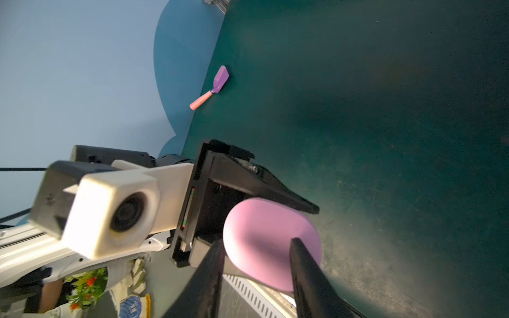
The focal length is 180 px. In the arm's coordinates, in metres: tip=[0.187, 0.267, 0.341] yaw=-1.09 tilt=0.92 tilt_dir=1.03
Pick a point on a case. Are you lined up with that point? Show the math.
Case: pixel (262, 239)
Spot straight below the gripper: (348, 211)
Offset right in the picture: about -0.002 m
Offset up in the picture: about 0.002 m
Picture right, in the arm's axes = (cos(yaw), sin(yaw)) = (cos(-1.09), sin(-1.09)) = (0.462, -0.887)
Picture up, in the arm's axes = (-sin(yaw), cos(yaw)) = (0.887, 0.462)
Move = offset right * picture right + offset up * picture up = -0.002 * (0.462, -0.887) + 0.002 * (0.887, 0.462) = (0.001, 0.003) m
Goal = tip + move = (0.187, 0.267) + (0.001, 0.003) = (0.188, 0.270) m
Distance to move = sqrt(0.001^2 + 0.003^2) = 0.003 m
Lined up (within 0.02 m)? 0.003 < 0.02, so yes
